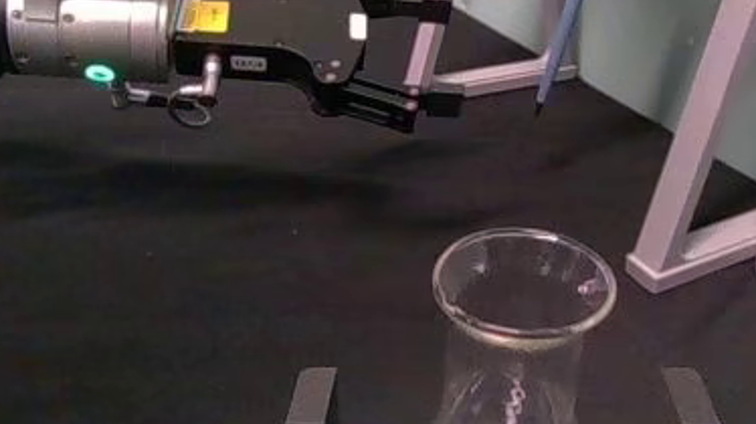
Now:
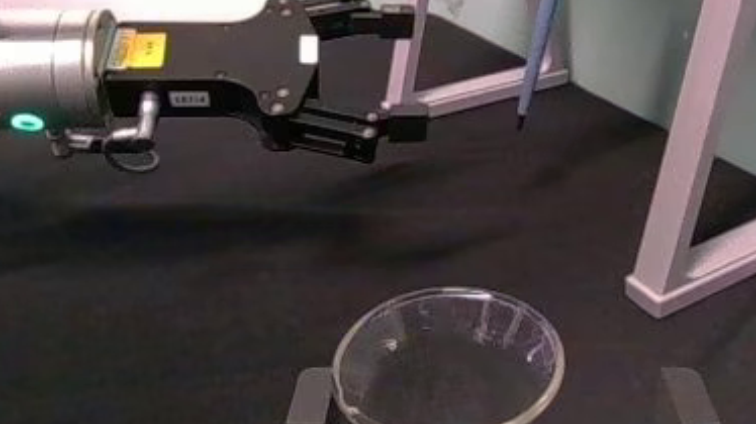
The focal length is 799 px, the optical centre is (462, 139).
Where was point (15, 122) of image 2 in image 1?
[88, 72]
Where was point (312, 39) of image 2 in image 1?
[361, 17]
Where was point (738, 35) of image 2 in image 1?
[747, 44]
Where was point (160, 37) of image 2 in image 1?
[224, 5]
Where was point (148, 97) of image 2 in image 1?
[212, 59]
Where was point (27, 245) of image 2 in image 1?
[72, 189]
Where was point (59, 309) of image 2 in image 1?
[108, 248]
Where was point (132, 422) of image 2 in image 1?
[182, 350]
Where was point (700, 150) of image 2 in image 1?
[704, 145]
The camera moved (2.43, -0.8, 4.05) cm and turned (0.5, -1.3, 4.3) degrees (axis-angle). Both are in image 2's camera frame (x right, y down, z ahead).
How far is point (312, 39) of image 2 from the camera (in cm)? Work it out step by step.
Same point in image 1: (361, 17)
Lens distortion: small
Corrected for the turn = (361, 17) rotated by (-0.5, 1.3, -4.3) degrees = (371, 32)
Shift in x = 371 - 312 = 59 px
Pixels from centre = 371 - 462 = -91 px
Depth = (focal length * move right - pixels from centre * move ahead) / shift = (799 * 2.43 - (-91) * 4.05) / 59 = (1941.57 - (-368.55)) / 59 = 2310.12 / 59 = 39.2 cm
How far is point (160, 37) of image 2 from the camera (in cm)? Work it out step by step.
Same point in image 1: (224, 5)
Lens distortion: small
Corrected for the turn = (224, 5) rotated by (-0.5, 1.3, -4.3) degrees = (235, 30)
Shift in x = 235 - 160 = 75 px
Pixels from centre = 235 - 462 = -227 px
Depth = (focal length * move right - pixels from centre * move ahead) / shift = (799 * 2.43 - (-227) * 4.05) / 75 = (1941.57 - (-919.35)) / 75 = 2860.92 / 75 = 38.1 cm
